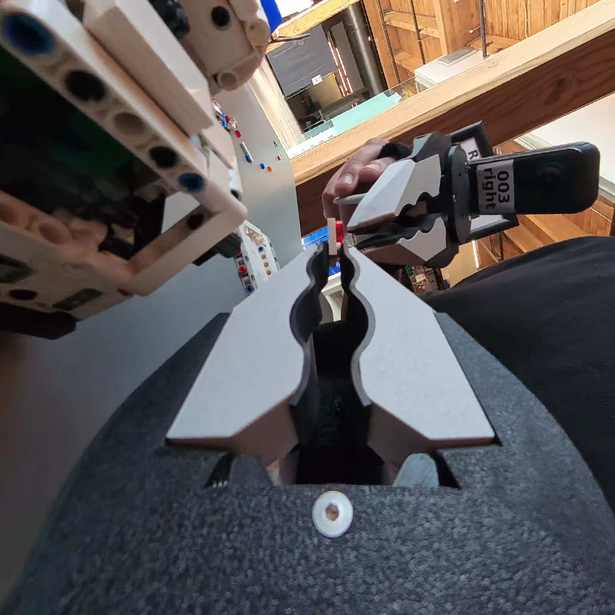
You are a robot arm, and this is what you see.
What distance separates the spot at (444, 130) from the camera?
Somewhere near 80 cm.

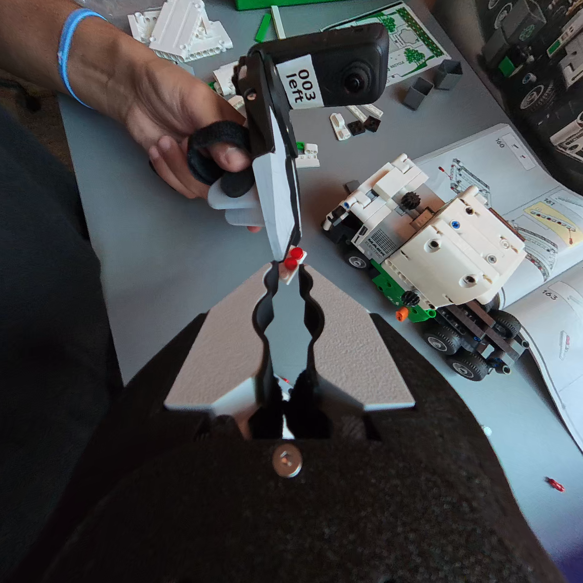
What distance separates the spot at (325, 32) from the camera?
Somewhere near 18 cm.

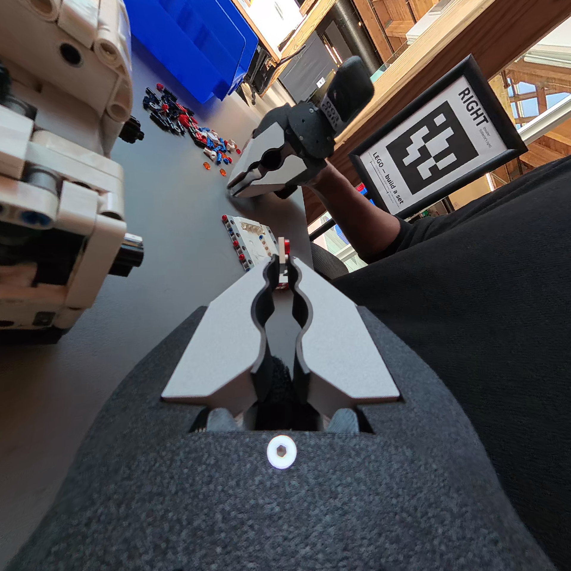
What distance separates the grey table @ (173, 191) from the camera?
Somewhere near 22 cm.

